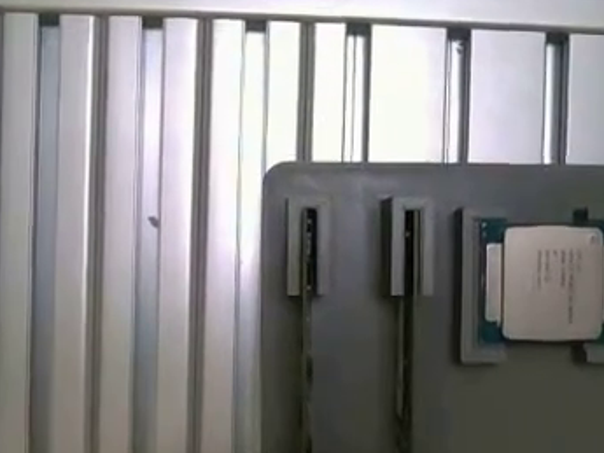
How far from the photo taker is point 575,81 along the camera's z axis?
0.281 m

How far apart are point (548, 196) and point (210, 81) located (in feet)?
0.455

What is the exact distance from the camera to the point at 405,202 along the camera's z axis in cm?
24.3

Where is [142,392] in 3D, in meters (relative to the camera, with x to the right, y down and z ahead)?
(-0.063, 0.066, 0.266)

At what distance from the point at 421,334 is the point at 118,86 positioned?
152 millimetres

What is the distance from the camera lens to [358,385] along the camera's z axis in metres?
0.261

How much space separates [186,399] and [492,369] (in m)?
0.120

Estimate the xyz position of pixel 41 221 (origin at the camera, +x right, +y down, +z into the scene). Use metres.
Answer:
(-0.102, -0.002, 0.268)

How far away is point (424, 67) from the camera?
0.911 feet

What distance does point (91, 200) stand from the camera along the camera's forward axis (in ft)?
0.883

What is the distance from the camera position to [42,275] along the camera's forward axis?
267 millimetres

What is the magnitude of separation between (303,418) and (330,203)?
0.270 feet

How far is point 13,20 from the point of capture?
0.884 feet

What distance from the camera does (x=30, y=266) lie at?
26.5cm

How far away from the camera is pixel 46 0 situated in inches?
10.65

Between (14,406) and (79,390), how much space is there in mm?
26

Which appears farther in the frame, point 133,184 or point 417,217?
point 133,184

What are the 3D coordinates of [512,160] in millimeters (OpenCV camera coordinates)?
(83, -26, 276)

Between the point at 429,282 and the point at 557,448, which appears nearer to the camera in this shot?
the point at 429,282

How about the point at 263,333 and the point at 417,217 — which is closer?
the point at 417,217

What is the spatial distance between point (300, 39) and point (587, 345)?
6.33 inches
